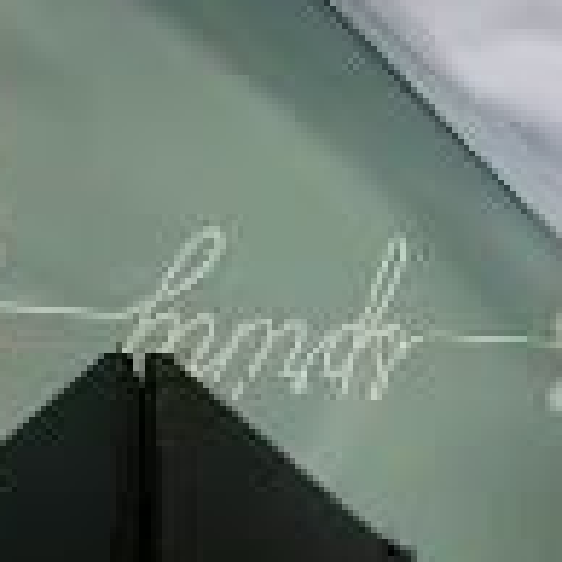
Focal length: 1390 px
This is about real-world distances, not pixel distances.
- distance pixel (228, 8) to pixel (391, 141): 6.5cm.
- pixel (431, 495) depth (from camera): 39.7cm.
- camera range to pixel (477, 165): 40.3cm.
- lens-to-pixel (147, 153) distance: 32.7cm.
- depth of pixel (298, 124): 35.8cm.
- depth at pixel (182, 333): 33.7cm.
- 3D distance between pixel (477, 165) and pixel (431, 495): 9.4cm.
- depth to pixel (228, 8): 34.1cm.
